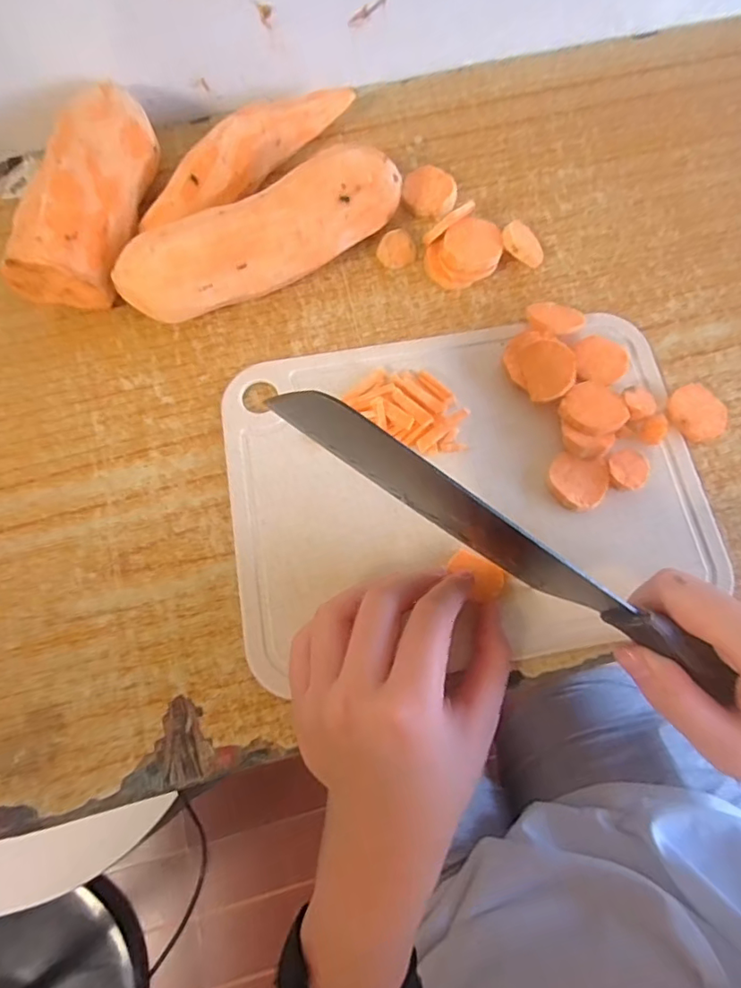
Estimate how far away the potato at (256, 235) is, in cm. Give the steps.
Edges: (123, 300), (399, 174)
Real span ≈ 16.3 cm
Span in the image = √((399 − 123)² + (300 − 174)²) = 303 px
Focal length ≈ 530 px
Distance = focal length × real span / span in the image = 530 × 16.3 / 303 = 28.5 cm
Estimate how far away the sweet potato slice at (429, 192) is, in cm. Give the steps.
Edges: (402, 192), (457, 192)
Real span ≈ 3.3 cm
Span in the image = 457 − 402 = 55 px
Distance = focal length × real span / span in the image = 530 × 3.3 / 55 = 31.8 cm
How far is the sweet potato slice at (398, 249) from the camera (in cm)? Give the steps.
Edges: (395, 228), (395, 270)
Real span ≈ 2.4 cm
Span in the image = 270 − 228 = 42 px
Distance = focal length × real span / span in the image = 530 × 2.4 / 42 = 30.3 cm
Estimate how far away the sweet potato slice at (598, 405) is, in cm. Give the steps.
Edges: (558, 409), (627, 409)
Real span ≈ 3.6 cm
Span in the image = 627 − 558 = 69 px
Distance = focal length × real span / span in the image = 530 × 3.6 / 69 = 27.7 cm
